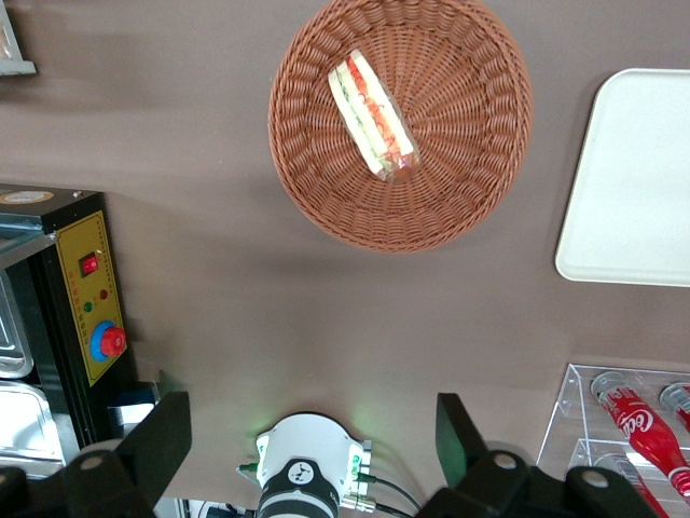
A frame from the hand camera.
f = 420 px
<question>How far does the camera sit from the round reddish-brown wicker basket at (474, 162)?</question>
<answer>51.4 cm</answer>
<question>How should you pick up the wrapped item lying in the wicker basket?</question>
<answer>Grip it gently by its sides so the soft filling isn't squashed.</answer>
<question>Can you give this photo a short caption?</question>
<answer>Food and drinks on a grey tabletop</answer>
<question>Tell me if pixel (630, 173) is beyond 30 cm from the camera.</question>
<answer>Yes</answer>
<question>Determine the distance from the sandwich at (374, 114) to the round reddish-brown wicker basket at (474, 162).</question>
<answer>16.3 cm</answer>
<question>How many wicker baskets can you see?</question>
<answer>One</answer>
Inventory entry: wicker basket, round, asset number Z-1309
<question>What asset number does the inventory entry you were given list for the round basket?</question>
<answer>The asset number listed is Z-1309.</answer>
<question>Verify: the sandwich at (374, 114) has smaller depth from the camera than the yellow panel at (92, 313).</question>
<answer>Yes</answer>
